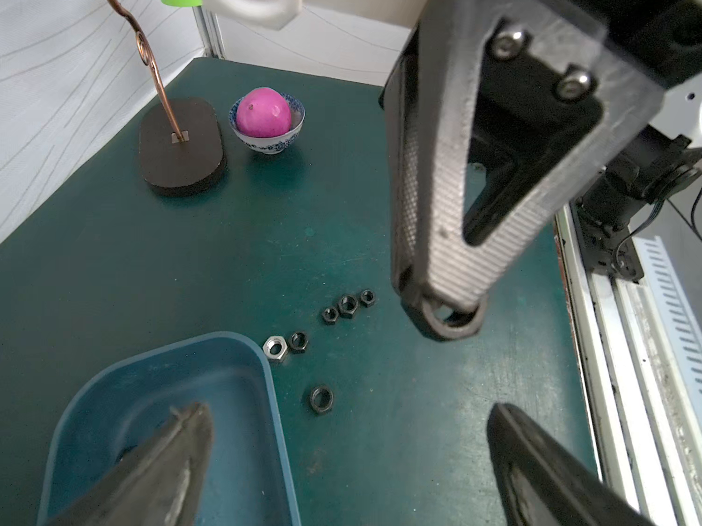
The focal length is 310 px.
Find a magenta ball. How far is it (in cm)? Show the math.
Location: (263, 111)
Edge pixels: (237, 112), (290, 112)
Apparent size = 290 − 237 = 53 px
True size ≈ 7.5 cm
Distance = focal length × true size / apparent size = 310 × 7.5 / 53 = 43.9 cm
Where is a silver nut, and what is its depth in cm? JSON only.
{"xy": [275, 349], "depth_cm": 34.0}
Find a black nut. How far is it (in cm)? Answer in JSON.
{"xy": [347, 304], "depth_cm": 37.1}
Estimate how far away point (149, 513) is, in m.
0.07
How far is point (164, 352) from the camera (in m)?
0.28
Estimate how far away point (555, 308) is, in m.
0.38
